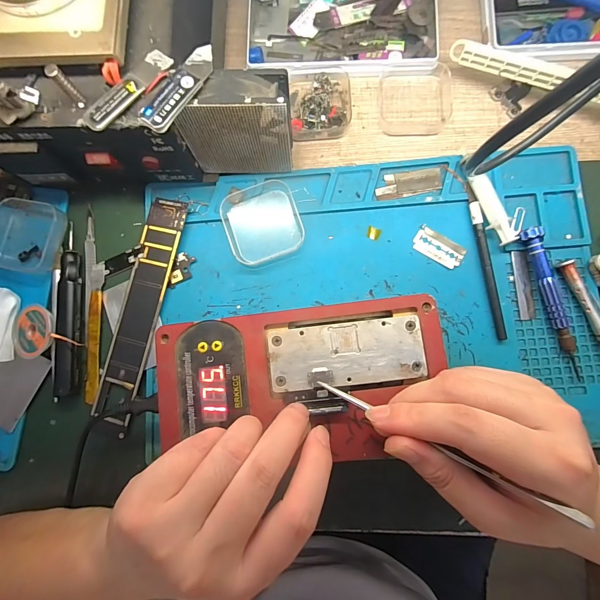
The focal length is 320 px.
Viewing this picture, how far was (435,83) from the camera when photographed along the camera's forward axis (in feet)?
0.98

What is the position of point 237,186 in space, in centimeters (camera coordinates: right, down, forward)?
(-5.7, -10.3, 29.0)

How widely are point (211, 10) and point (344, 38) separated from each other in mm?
131

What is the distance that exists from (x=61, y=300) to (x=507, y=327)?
1.232 ft

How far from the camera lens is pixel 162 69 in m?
0.21

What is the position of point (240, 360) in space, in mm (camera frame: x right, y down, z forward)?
(-40, 41, 217)

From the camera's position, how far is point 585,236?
265 mm

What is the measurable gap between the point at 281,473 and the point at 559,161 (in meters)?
0.33

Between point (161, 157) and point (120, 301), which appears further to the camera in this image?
point (120, 301)

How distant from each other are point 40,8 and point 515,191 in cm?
36.5

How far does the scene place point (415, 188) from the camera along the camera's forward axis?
282mm

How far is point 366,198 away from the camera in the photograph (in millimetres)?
282

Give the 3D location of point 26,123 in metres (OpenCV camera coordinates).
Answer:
(-0.183, -0.118, 0.214)

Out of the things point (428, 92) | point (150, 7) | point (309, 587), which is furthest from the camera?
point (309, 587)

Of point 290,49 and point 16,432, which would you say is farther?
point 290,49

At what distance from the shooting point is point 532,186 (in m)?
0.27

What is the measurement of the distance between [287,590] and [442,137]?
0.48 meters

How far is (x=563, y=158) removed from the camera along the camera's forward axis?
27.5cm

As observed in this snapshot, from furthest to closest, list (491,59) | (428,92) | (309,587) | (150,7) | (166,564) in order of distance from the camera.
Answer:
(309,587), (428,92), (491,59), (150,7), (166,564)

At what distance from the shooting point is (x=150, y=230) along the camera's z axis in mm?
286

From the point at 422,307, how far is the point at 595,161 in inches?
9.20

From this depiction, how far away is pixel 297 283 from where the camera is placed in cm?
27.8
